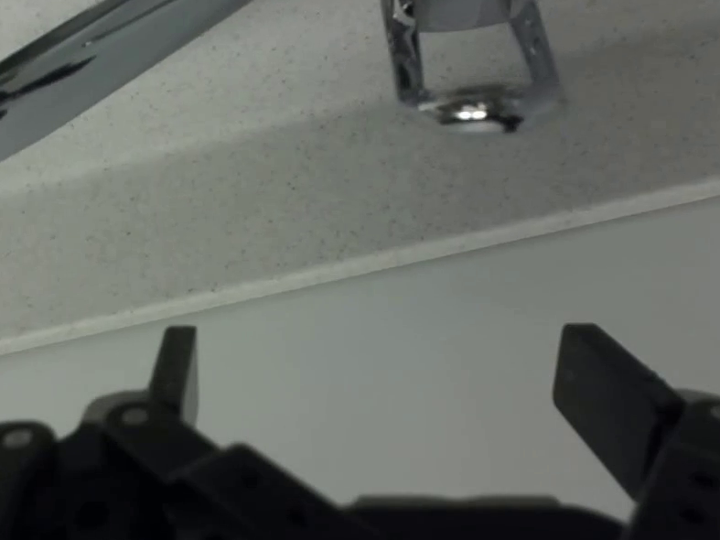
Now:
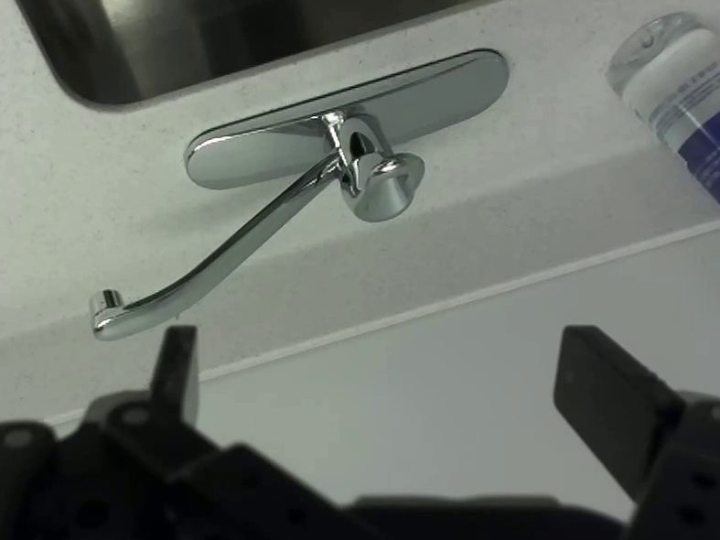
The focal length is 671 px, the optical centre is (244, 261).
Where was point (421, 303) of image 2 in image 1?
[523, 214]
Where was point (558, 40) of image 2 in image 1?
out of view
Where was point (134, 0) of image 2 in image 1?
out of view
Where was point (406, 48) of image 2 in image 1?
out of view
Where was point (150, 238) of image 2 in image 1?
hidden
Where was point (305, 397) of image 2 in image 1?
[289, 372]
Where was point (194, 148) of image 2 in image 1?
out of view
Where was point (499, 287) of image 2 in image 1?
[679, 193]
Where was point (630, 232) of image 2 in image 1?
out of view
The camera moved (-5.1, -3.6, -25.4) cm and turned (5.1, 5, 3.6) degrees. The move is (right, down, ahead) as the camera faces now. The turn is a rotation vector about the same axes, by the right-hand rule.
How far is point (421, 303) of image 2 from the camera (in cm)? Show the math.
In image 1: (523, 214)
Lens distortion: small
With the camera's turn undone = (523, 214) rotated by (-5.1, -5, -3.6) degrees = (454, 259)
Disparity in y = 259 − 303 = -44 px
Pixels from centre = 259 − 261 = -2 px
Depth = (focal length × move down − pixels from centre × move ahead) / disparity = (671 × (-3.6) − (-2) × (-25.4)) / (-44) = (-2415.6 − 50.8) / (-44) = -2466.4 / (-44) = 56.1 cm
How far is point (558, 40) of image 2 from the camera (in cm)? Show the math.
In image 1: out of view, so can't triangulate
Depth by eye ≈ 50.5 cm
